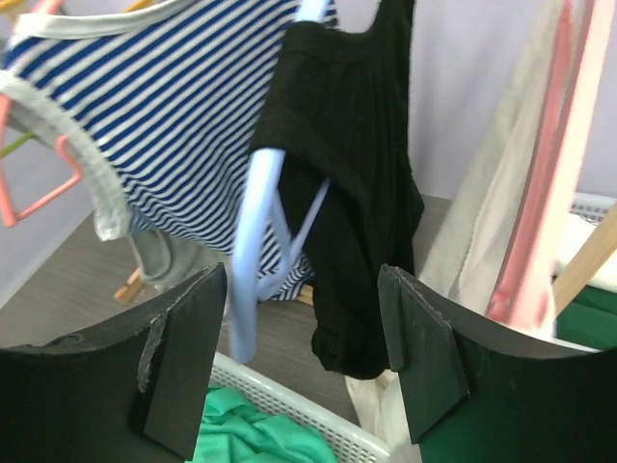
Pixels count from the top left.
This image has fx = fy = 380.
Quick one: depth of pixel [431, 436]? (Unit: m) Round it. Answer: Roughly 0.09 m.
Quick one: depth of pixel [560, 24]? (Unit: m) Round it. Answer: Roughly 0.25 m.
Quick one: depth of pixel [87, 104]? (Unit: m) Round it. Answer: Roughly 0.24 m.
Quick one: depth of pixel [154, 341]? (Unit: m) Round it. Answer: Roughly 0.08 m.
Quick one: depth of pixel [146, 108]? (Unit: m) Round it. Answer: Roughly 0.27 m.
Quick one: depth of pixel [254, 37]? (Unit: m) Round it. Answer: Roughly 0.31 m.
